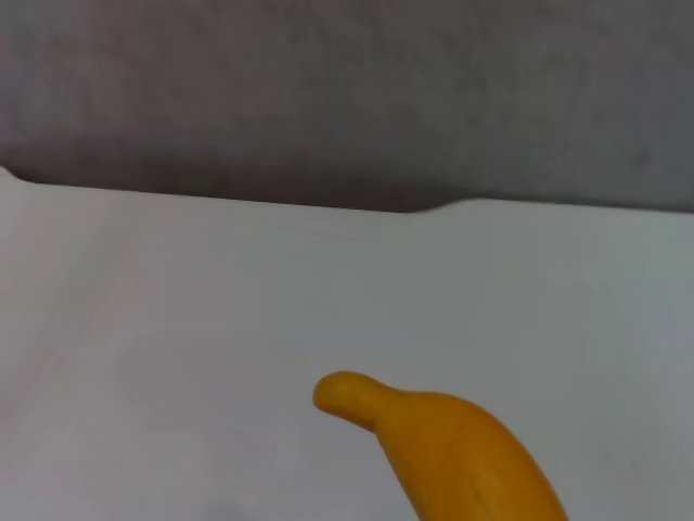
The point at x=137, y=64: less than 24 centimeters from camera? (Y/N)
N
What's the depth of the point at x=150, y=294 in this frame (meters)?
0.439 meters
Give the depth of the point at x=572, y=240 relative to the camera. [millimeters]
465 millimeters
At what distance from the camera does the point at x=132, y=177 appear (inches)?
22.5 inches
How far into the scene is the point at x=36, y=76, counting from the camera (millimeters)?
521 millimeters
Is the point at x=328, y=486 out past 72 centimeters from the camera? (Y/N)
N
